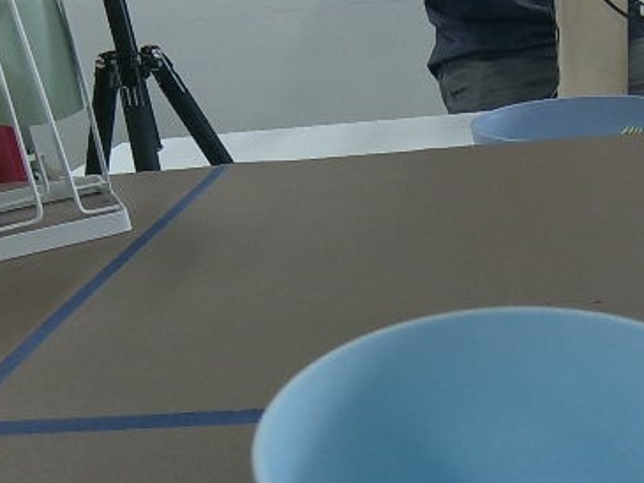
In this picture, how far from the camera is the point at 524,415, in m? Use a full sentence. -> The z-distance from the camera to the point at 524,415 is 0.154 m.
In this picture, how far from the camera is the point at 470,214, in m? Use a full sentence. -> The z-distance from the camera to the point at 470,214 is 0.490 m.
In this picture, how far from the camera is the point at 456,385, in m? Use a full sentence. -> The z-distance from the camera to the point at 456,385 is 0.154 m.
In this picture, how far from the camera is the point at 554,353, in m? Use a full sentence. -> The z-distance from the camera to the point at 554,353 is 0.150 m.
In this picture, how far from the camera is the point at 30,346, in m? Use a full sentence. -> The z-distance from the camera to the point at 30,346 is 0.392 m.
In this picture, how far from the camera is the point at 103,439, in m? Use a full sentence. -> The z-distance from the camera to the point at 103,439 is 0.302 m.
